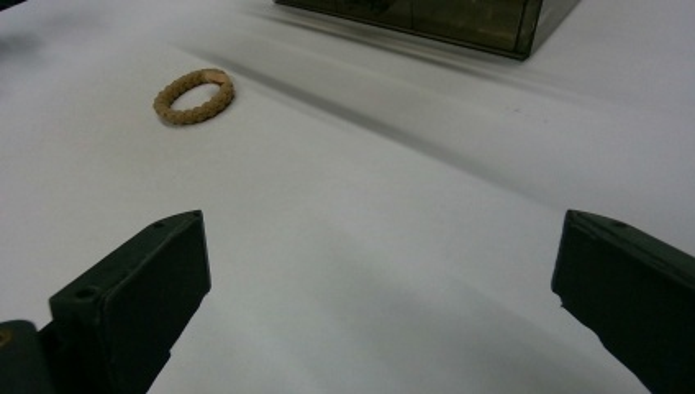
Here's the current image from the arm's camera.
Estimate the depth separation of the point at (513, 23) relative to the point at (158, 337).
roughly 0.130 m

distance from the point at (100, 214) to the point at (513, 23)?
roughly 0.249 m

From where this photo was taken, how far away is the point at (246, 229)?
roughly 0.166 m

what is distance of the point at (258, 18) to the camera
roughly 0.316 m

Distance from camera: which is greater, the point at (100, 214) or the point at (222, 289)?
the point at (100, 214)

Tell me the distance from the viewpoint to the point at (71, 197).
roughly 0.203 m

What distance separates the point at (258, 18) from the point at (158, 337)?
roughly 0.312 m

